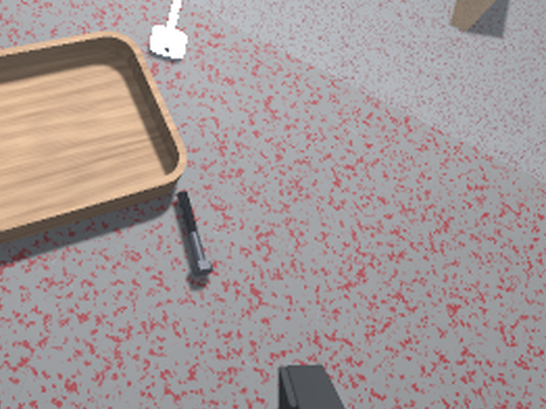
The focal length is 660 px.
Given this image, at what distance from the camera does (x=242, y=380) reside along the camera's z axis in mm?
405

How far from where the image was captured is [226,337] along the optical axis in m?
0.412

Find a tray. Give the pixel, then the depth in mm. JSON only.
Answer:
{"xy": [51, 134], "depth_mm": 419}

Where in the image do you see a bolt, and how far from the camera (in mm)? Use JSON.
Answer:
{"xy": [192, 236], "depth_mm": 420}

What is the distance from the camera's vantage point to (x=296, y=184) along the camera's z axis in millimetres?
477

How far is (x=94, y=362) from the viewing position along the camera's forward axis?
0.376 m

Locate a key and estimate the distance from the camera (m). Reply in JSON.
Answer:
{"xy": [169, 36], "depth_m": 0.487}

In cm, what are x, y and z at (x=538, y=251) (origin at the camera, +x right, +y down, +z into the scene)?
(19.4, 3.3, 53.1)

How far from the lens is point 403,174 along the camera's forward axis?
0.516 meters

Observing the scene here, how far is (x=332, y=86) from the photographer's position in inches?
20.80

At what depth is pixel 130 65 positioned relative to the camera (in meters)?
0.461

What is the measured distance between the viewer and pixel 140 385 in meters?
0.381
